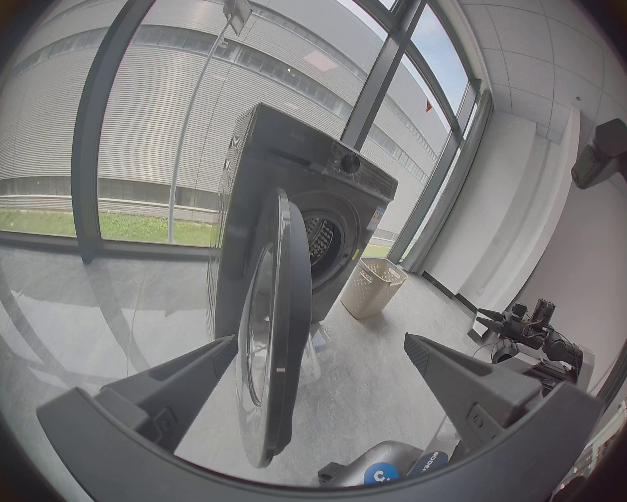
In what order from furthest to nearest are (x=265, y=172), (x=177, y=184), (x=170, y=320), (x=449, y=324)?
(x=449, y=324) > (x=177, y=184) > (x=170, y=320) > (x=265, y=172)

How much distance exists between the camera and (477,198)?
1.750 m

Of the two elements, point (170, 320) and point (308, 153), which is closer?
point (308, 153)

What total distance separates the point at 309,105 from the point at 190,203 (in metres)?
0.916

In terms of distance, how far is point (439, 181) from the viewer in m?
1.819

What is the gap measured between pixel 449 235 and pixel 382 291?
6.222 feet

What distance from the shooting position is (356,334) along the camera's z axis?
3.274ft

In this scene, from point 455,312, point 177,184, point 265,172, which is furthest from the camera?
point 455,312

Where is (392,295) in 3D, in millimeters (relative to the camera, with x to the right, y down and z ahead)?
(571, 321, 1196)

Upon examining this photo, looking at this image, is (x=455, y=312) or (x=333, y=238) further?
(x=455, y=312)

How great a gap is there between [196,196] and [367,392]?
135.6 centimetres

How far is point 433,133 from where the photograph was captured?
4.719 ft

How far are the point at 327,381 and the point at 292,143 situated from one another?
89.0 cm

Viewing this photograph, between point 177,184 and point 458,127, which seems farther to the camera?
point 458,127

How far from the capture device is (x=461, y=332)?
55.77 inches

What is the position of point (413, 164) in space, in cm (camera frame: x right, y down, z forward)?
(103.0, -89.0, 156.7)

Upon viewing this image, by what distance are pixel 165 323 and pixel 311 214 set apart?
76.2 centimetres

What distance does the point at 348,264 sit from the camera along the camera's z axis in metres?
0.785

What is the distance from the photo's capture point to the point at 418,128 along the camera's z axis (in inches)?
51.62

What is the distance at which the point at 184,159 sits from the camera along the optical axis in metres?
0.742

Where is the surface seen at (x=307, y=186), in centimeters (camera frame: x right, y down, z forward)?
(-1.7, -17.7, 46.8)

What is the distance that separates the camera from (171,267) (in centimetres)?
86.1

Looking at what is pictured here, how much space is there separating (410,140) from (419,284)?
174.8cm
